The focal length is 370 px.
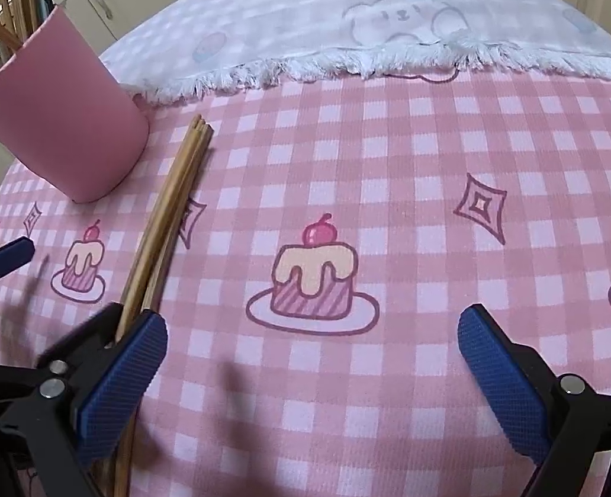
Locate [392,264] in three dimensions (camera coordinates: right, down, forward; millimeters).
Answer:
(35, 7, 146)

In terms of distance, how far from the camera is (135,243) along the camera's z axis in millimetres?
188

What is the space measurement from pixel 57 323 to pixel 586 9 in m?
0.80

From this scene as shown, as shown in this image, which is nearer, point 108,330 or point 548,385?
point 548,385

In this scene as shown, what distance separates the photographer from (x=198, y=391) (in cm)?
14.7

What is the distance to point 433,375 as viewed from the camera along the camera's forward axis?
125 millimetres

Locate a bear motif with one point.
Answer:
(370, 20)

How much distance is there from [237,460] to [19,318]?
187mm

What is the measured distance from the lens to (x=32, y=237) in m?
0.22

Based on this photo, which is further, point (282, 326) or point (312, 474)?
point (282, 326)

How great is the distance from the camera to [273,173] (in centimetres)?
18.0

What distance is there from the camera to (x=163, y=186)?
199 millimetres

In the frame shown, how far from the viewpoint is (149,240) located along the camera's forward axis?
176mm

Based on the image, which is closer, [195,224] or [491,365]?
[491,365]

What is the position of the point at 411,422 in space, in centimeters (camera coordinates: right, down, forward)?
(3.8, 6.5, 12.0)

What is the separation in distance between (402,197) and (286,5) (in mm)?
196

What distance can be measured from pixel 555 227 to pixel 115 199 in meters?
0.24

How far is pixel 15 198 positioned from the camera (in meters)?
0.26
